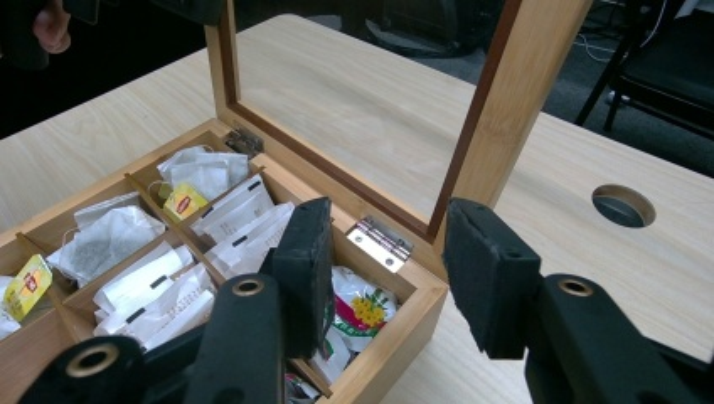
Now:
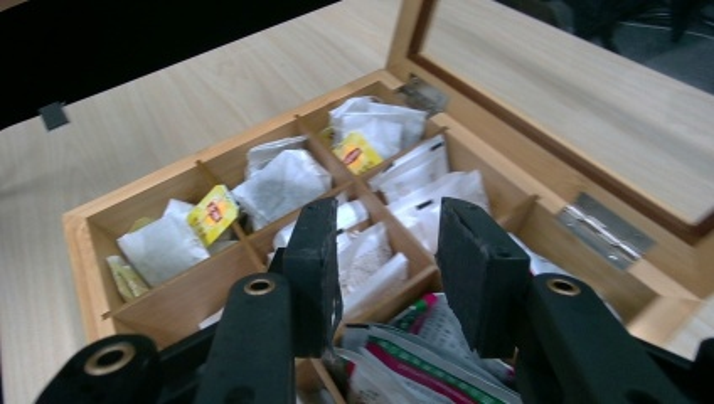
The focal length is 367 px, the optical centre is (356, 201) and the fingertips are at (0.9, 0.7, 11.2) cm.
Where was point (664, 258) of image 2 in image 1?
[421, 256]
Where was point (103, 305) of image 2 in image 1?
out of view
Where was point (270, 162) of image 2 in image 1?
[93, 223]
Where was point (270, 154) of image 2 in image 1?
[98, 214]
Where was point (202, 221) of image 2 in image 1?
[19, 293]
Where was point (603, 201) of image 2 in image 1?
[376, 216]
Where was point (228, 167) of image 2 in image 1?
[57, 233]
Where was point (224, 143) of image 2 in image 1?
[50, 211]
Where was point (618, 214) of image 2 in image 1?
[388, 225]
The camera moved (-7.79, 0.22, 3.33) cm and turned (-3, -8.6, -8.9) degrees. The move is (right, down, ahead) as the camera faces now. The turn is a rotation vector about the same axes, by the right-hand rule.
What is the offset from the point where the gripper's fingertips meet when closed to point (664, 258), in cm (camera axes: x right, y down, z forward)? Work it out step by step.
Same point in image 1: (421, 256)
Lens distortion: small
Without the rotation = (421, 256) rotated by (3, 8.6, 8.9) degrees = (471, 252)
Shift in x = 471 - 664 = -193 px
Pixels from centre = 471 - 356 = 115 px
Depth = (focal length × move right - pixels from centre × move ahead) / shift = (367 × (-7.79) - 115 × 3.33) / (-193) = (-2858.93 - 382.95) / (-193) = -3241.88 / (-193) = 16.8 cm
Right of the camera ≈ 14.3 cm
Down from the camera ≈ 2.6 cm
From the fingertips = (right, down, depth) - fingertips = (14.3, 2.6, 16.8) - (0.9, 0.7, 11.2) = (13.4, 1.9, 5.6) cm
Between the fingers? no
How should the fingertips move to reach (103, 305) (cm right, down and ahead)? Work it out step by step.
Same point in image 1: out of view, so can't triangulate
Depth by eye ≈ 17.1 cm
Right of the camera = (x - centre x) × depth / focal length = (103 - 356) × 17.1 / 367 = -11.8 cm
Down from the camera = (y - centre y) × depth / focal length = (305 - 201) × 17.1 / 367 = 4.8 cm
From the fingertips = (right, down, depth) - fingertips = (-11.8, 4.8, 17.1) - (0.9, 0.7, 11.2) = (-12.7, 4.1, 5.9) cm
Between the fingers? no
